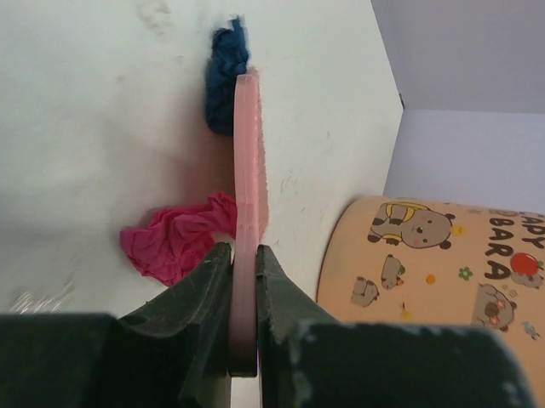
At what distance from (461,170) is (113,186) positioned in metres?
0.61

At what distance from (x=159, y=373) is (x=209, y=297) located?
3.8 centimetres

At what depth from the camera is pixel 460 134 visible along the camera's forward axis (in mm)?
644

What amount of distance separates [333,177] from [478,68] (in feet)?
1.03

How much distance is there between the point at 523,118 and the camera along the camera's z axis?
0.61m

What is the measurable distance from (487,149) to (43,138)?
0.66 m

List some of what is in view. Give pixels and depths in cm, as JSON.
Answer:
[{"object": "white table", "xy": [25, 127], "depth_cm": 13.0}, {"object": "pink hand brush", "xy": [247, 161], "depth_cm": 14.1}, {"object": "dark blue wad", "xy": [224, 76], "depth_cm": 20.9}]

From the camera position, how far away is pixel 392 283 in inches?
14.60

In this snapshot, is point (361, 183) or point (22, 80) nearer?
point (22, 80)

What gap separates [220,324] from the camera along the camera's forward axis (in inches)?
3.27

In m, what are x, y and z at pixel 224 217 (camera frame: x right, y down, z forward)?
(-0.027, 0.007, 0.203)

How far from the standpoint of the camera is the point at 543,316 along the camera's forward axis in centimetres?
30.5

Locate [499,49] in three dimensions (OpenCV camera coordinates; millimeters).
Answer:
(296, -202, 492)

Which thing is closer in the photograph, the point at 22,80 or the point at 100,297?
the point at 22,80

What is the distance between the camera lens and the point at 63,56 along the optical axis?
0.14 metres

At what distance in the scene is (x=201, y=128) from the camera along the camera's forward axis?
210mm

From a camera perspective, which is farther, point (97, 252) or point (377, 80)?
point (377, 80)

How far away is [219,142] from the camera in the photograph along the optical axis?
0.744ft
